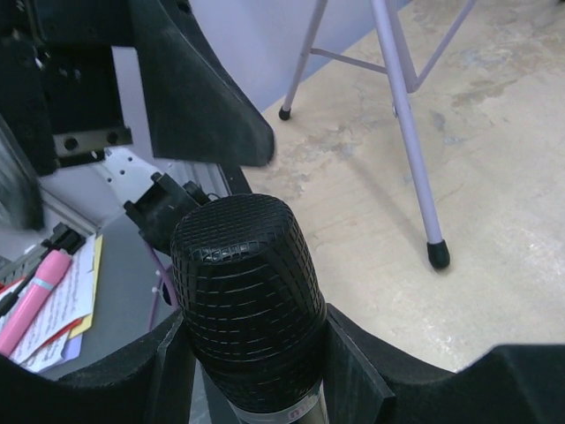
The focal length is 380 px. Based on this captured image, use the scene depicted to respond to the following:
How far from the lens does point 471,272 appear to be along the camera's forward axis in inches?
14.57

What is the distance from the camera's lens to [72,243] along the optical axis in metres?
0.730

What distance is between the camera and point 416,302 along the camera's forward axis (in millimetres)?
379

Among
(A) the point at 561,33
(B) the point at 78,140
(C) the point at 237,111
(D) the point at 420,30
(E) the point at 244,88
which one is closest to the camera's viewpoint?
(C) the point at 237,111

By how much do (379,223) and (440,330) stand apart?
0.142 meters

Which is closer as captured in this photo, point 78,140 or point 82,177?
point 78,140

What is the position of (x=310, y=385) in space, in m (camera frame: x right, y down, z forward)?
(0.009, 0.055, 0.120)

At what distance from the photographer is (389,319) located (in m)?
0.382

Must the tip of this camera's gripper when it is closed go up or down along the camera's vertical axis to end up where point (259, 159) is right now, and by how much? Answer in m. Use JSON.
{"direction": "up", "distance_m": 0.056}

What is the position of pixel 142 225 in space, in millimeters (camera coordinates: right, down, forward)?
(-162, 16, 434)

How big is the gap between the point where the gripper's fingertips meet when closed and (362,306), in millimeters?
280

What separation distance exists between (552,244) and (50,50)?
401 mm

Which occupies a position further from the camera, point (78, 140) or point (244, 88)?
point (244, 88)

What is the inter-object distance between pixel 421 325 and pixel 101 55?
0.338 meters

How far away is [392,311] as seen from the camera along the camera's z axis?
38.4 cm

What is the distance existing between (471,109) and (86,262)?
0.672 metres

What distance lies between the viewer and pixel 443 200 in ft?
1.408

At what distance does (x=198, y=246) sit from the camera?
0.330 feet

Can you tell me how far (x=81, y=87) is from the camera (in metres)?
0.168

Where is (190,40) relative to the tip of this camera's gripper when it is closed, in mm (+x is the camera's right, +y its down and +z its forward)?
(-27, -104, 2)

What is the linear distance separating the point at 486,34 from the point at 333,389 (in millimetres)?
595

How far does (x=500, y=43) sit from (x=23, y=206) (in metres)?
0.606

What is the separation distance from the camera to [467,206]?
411 millimetres

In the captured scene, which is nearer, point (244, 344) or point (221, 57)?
point (244, 344)

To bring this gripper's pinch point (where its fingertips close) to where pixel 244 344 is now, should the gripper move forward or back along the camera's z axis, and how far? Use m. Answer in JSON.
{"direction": "back", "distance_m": 0.042}

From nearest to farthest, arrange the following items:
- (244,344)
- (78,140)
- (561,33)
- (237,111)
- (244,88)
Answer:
(244,344), (237,111), (78,140), (561,33), (244,88)

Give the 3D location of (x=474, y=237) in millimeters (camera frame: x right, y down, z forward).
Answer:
(190, 25, 388)
